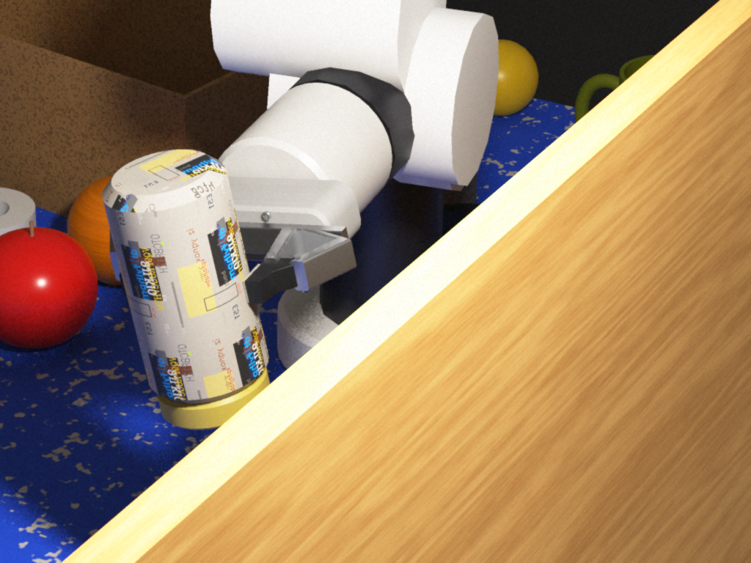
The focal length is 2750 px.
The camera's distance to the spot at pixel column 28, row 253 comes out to 5.5 feet.
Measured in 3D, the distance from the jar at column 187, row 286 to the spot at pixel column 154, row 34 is 2.5 feet.
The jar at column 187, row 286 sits 4.3 feet from the camera.
